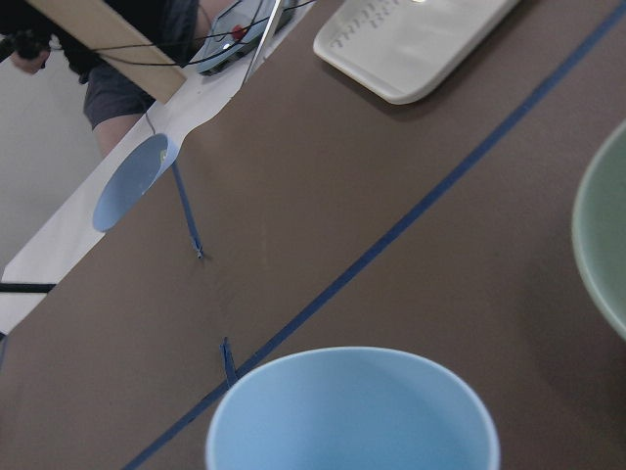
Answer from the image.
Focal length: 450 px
**Depth comparison between pixel (x=298, y=168) and pixel (x=486, y=392): which is farther?**
Pixel (x=298, y=168), I'd say.

**Of pixel (x=238, y=291) and pixel (x=266, y=75), which one is farther from the camera?**
Pixel (x=266, y=75) is farther.

**camera to pixel (x=565, y=267) distance pls
Give it in millimetres.**
236 millimeters or so.

**Is pixel (x=189, y=286) more in the foreground than pixel (x=578, y=211)?**
no

**What's the spatial distance between pixel (x=298, y=168) and pixel (x=486, y=392)? Give it in millimetres.**
approx 276 millimeters

**What is the Euclidean distance between pixel (x=238, y=291) and pixel (x=189, y=286)? Give it in millimetres.**
Around 80 millimeters.

